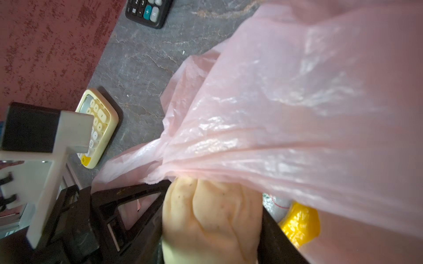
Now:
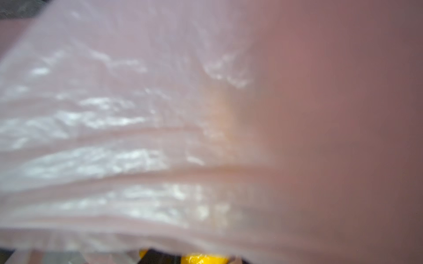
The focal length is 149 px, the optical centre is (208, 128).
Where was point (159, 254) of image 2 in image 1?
on the gripper
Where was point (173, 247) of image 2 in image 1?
moved
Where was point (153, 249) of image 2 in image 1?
on the gripper
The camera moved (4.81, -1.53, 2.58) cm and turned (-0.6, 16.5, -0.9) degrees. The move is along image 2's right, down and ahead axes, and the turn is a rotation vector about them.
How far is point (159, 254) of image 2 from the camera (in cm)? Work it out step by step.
Same point in image 1: it moves with the camera, so can't triangulate
Estimated depth ≈ 6.1 cm
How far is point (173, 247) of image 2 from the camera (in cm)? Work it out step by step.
Same point in image 1: it moved, so can't triangulate
Estimated depth ≈ 7.0 cm
